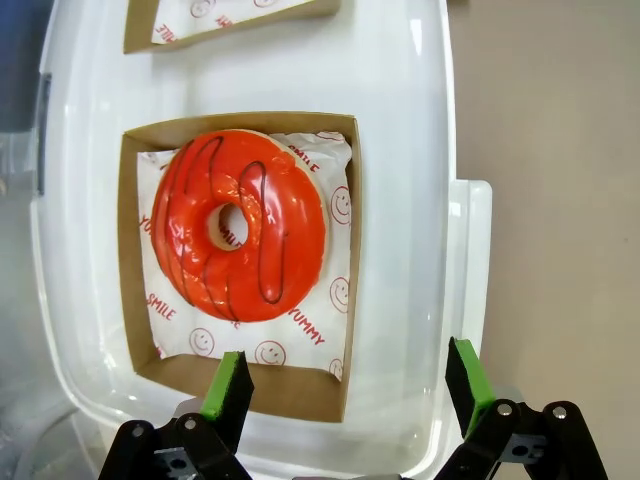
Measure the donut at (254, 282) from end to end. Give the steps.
True size ≈ 8.8 cm
Edges: (239, 130), (239, 321)
Apparent size = 321 − 130 = 191 px
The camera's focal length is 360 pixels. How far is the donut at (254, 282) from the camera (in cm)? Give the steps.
Depth = focal length × true size / apparent size = 360 × 8.8 / 191 = 16.6 cm
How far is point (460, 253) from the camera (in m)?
0.15
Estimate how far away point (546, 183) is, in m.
0.16
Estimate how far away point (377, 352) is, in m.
0.18
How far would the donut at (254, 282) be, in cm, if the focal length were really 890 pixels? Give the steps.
Depth = focal length × true size / apparent size = 890 × 8.8 / 191 = 41.0 cm
